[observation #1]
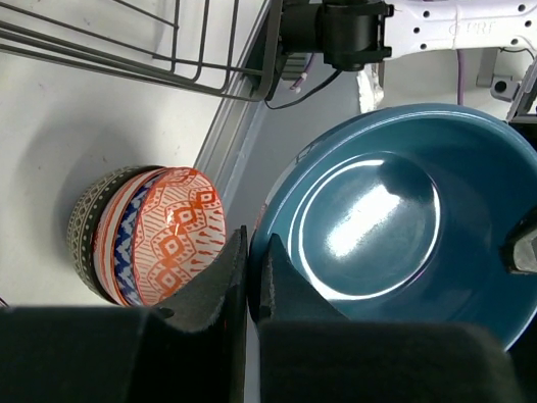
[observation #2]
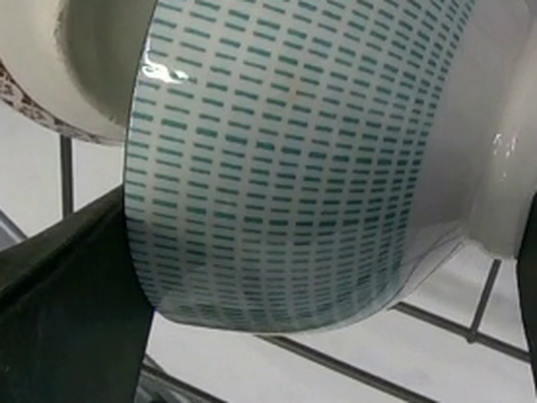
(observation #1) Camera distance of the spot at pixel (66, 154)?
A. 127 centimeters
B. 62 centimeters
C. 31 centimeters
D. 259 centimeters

C

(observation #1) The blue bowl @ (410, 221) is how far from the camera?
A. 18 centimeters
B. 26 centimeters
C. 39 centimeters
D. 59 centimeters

A

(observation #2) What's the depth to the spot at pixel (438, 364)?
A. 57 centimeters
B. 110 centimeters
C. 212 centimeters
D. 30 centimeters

D

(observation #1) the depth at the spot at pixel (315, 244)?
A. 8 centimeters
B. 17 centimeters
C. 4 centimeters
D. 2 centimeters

B

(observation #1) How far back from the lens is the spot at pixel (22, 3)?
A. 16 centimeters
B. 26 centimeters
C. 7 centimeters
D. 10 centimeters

B

